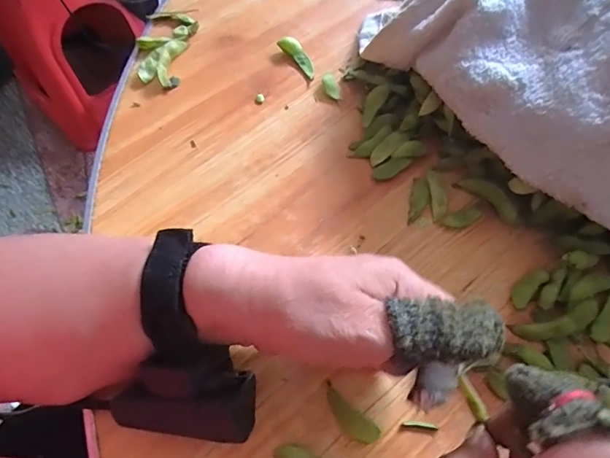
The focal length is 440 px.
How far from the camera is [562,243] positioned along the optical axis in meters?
0.28

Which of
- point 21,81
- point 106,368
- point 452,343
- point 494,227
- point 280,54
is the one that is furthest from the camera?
point 21,81

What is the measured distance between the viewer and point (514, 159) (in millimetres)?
260

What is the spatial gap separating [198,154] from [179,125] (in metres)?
0.04

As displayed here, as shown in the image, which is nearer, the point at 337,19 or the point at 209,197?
the point at 209,197

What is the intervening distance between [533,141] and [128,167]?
282 millimetres

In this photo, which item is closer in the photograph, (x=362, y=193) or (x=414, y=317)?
(x=414, y=317)

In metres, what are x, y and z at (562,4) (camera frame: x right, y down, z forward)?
(0.154, -0.134, 0.261)

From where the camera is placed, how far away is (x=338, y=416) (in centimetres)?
25.6

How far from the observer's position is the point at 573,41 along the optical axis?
0.820 ft

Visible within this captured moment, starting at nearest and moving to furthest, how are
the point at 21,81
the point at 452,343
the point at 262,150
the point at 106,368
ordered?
the point at 452,343 → the point at 106,368 → the point at 262,150 → the point at 21,81

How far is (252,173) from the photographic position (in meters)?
0.33

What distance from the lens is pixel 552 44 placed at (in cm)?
25.9

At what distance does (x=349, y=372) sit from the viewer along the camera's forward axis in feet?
0.87

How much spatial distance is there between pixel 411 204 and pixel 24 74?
1.32m

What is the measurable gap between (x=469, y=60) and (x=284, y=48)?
0.570 feet

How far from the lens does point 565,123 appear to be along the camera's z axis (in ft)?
0.79

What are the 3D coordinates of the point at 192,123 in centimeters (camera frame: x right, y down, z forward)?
(-9.2, -8.6, 35.9)

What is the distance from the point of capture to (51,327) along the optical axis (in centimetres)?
22.4

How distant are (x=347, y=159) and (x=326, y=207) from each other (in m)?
0.04

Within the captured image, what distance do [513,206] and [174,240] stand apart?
220 mm

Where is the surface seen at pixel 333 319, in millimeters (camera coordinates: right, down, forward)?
(12, 39, 189)

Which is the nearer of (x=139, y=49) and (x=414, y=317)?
(x=414, y=317)
